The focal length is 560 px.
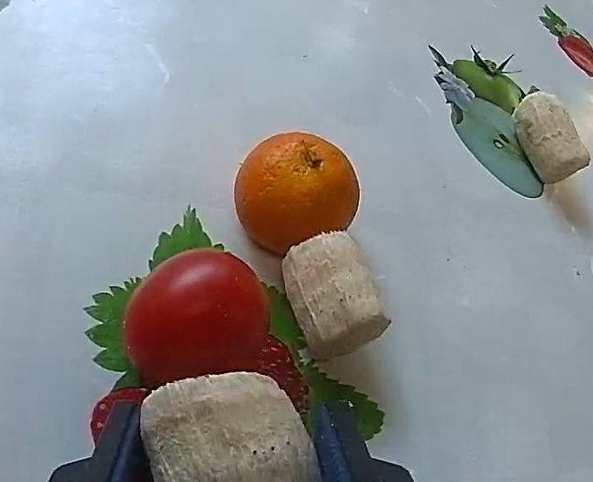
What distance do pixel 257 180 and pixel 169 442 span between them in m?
0.075

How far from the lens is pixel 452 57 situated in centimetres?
27.1

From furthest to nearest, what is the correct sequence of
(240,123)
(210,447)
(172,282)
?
(240,123) → (172,282) → (210,447)

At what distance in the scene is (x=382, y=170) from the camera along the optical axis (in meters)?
0.201

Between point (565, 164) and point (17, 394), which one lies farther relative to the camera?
point (565, 164)

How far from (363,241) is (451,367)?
1.92 inches

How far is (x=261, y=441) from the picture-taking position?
0.101m

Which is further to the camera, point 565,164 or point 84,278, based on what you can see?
point 565,164

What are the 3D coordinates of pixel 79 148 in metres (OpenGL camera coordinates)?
(-0.066, 0.029, -0.162)

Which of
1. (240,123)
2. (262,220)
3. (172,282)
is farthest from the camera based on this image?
(240,123)

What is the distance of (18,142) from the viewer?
15.6 cm

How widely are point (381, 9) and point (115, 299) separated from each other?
0.213 meters

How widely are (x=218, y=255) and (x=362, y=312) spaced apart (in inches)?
1.50

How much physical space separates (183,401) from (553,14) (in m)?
0.416

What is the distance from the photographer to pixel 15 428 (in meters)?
0.112

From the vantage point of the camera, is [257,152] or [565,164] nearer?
[257,152]

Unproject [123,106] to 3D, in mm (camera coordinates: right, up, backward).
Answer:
(-57, 46, -177)

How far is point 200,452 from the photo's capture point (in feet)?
0.322

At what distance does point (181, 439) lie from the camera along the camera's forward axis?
0.100m

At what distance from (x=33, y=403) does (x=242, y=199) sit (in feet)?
0.255

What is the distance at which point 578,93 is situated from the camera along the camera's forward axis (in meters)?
0.312

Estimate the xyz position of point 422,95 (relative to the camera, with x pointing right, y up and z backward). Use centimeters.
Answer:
(5.7, 6.4, -23.9)

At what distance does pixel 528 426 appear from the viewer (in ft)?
0.533
